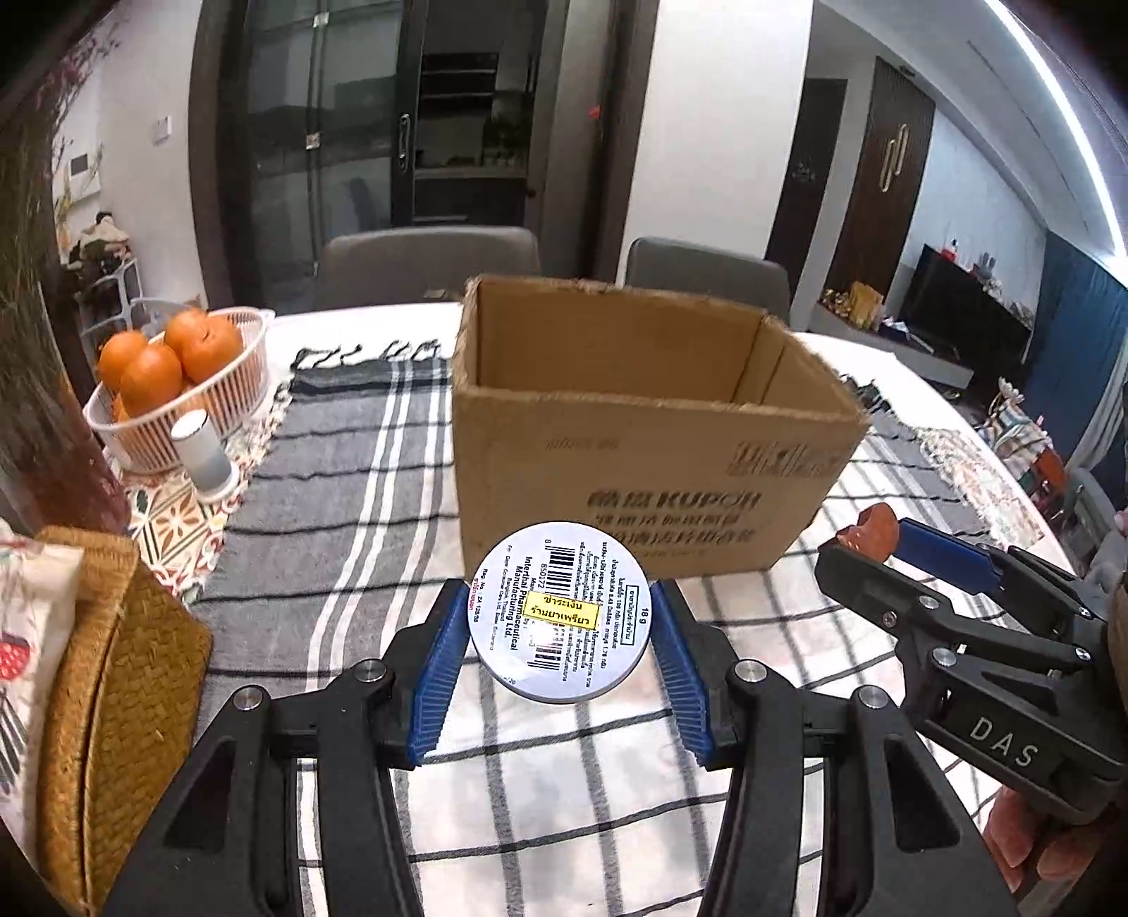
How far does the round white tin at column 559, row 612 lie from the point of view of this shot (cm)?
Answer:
10.8 cm
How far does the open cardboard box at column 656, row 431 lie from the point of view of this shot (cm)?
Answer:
19.3 cm
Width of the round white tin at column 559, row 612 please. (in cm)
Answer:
4.8 cm
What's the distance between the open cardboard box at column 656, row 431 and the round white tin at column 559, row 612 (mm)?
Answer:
111 mm
